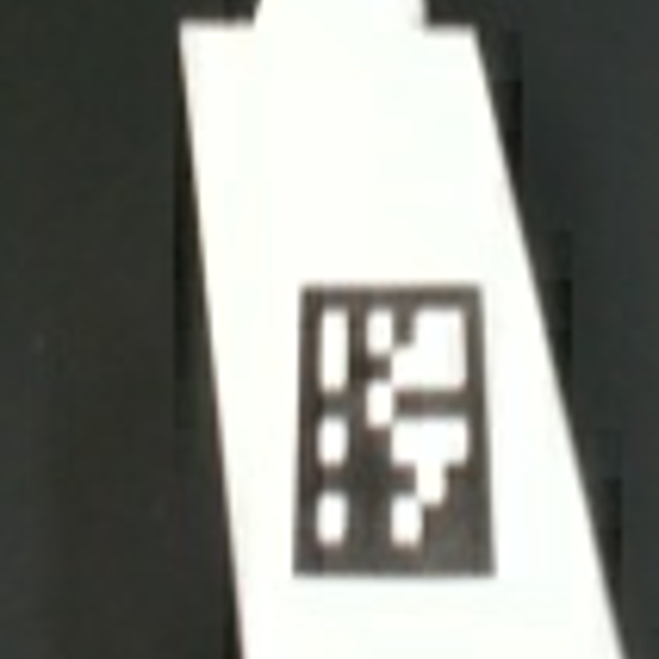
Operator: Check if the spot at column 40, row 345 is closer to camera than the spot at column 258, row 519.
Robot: No.
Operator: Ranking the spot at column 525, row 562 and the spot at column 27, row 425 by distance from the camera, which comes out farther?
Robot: spot at column 27, row 425
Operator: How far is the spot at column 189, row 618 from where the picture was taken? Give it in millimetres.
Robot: 133
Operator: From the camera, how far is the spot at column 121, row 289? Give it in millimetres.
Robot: 151
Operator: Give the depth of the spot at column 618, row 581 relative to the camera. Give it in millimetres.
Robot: 131
